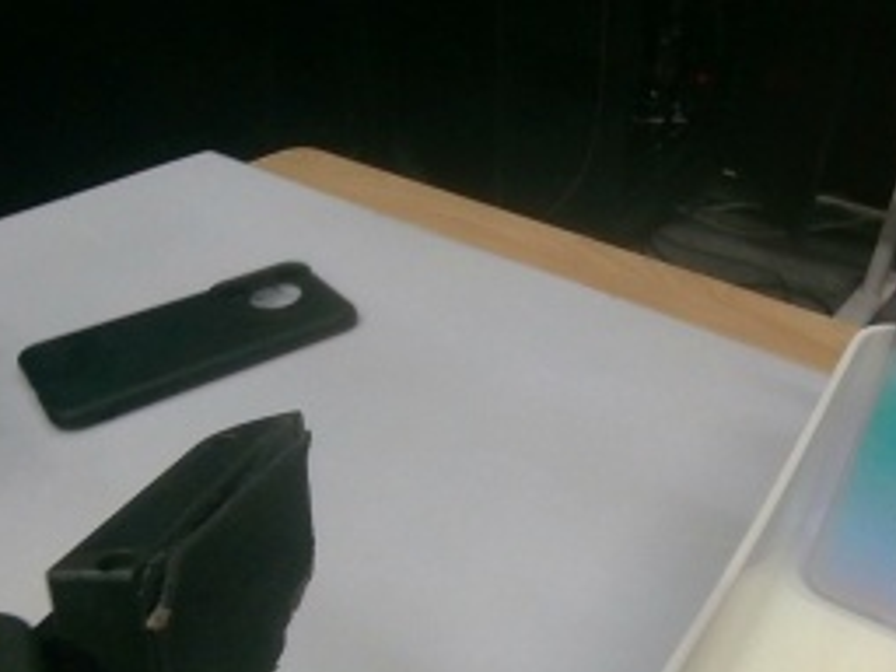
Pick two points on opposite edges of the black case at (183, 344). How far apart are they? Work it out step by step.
Physical span ≈ 16.1 cm
Opposite edges: (36, 394), (338, 293)
Apparent span = √((338 − 36)² + (394 − 293)²) = 318 px
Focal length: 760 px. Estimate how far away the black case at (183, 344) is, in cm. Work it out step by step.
Distance from the camera = focal length × physical span ÷ apparent span = 760 × 16.1 ÷ 318 = 38.5 cm
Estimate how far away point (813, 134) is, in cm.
162.9
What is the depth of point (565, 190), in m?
1.641
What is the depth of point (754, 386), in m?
0.404
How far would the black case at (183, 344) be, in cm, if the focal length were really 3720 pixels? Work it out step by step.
Distance from the camera = focal length × physical span ÷ apparent span = 3720 × 16.1 ÷ 318 = 188.3 cm
